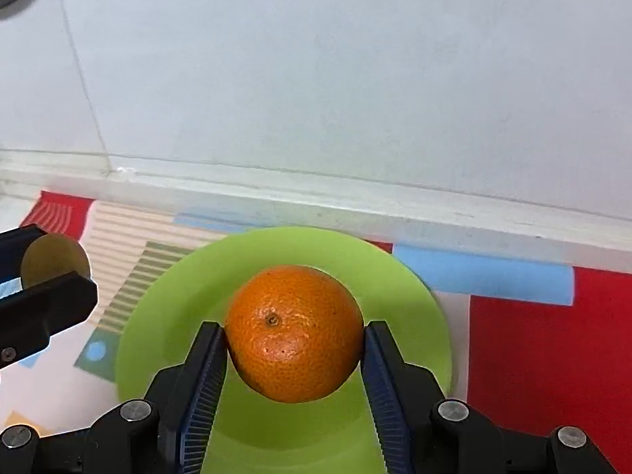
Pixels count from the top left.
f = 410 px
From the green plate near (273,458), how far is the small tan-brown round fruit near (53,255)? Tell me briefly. Just about 167 millimeters.
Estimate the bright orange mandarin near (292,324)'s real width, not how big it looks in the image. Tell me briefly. The bright orange mandarin near (292,324): about 38 millimeters.
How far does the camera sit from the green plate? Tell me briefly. About 211 millimeters from the camera.
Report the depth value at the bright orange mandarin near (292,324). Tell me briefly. Estimated at 106 millimeters.
